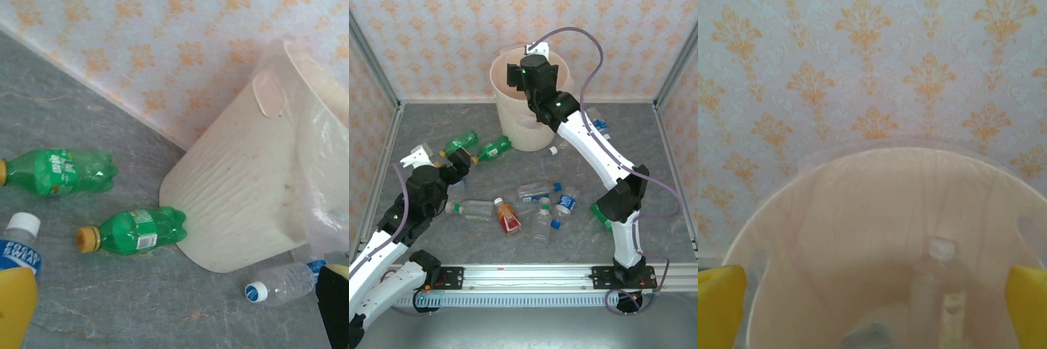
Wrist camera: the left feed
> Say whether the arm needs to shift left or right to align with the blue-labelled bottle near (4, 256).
left
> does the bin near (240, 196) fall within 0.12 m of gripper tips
no
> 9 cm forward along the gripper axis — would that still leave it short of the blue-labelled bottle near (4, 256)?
yes
